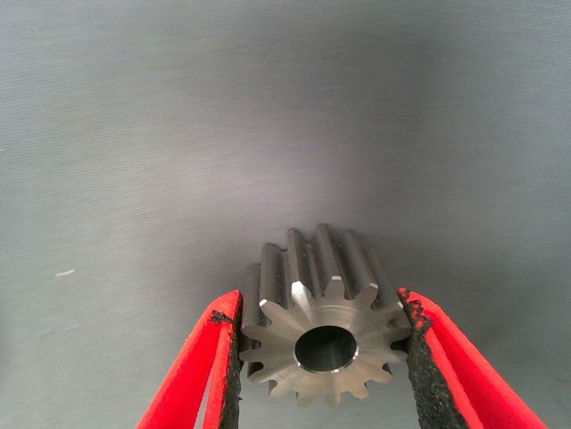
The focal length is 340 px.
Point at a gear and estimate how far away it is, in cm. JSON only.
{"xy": [326, 343], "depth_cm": 8.9}
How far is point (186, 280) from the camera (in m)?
0.101
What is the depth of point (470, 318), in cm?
11.5
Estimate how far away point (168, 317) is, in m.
0.106
